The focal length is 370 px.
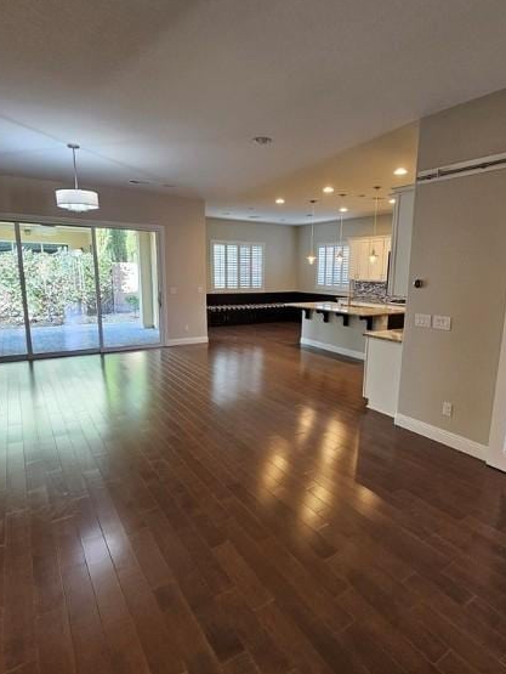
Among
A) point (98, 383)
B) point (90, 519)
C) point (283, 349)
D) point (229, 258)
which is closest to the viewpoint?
point (90, 519)

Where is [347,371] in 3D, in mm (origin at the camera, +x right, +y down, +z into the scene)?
(1543, 550, 5898)

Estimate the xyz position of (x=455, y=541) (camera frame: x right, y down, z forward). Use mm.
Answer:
(1210, 1213, 2122)

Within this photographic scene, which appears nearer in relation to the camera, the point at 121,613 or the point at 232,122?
the point at 121,613

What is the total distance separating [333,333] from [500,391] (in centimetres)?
447

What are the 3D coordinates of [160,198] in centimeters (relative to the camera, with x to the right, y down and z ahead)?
(-173, -264, 728)

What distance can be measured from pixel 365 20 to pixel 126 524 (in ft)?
10.7

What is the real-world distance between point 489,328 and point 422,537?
1730mm

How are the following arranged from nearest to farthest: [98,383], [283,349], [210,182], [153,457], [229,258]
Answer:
[153,457], [98,383], [210,182], [283,349], [229,258]

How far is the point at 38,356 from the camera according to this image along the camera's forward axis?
21.7ft

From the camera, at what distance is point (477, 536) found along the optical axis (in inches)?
85.0

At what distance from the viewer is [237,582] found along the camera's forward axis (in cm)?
188

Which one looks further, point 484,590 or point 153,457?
point 153,457

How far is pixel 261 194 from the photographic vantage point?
7.37 m

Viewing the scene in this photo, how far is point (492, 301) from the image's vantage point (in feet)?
9.43

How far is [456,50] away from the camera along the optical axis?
228cm

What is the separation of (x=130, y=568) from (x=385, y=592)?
51.9 inches

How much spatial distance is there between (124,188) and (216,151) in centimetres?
293

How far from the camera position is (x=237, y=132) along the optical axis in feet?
13.0

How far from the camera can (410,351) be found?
358 centimetres

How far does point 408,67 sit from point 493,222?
1291mm

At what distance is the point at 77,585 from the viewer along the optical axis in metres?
1.90
